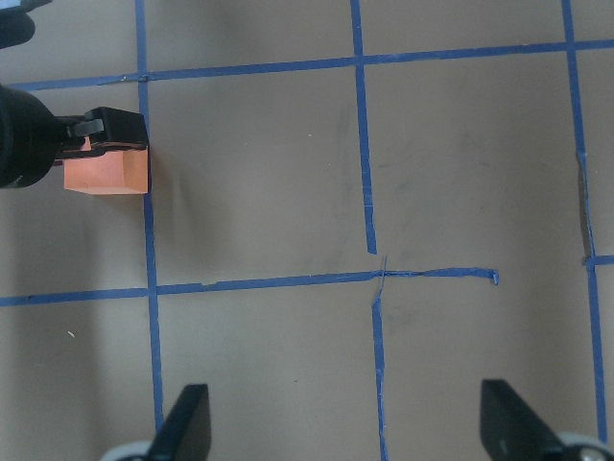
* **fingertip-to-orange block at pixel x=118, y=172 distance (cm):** 35.7
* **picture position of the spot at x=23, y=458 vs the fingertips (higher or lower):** lower
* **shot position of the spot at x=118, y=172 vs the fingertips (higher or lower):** higher
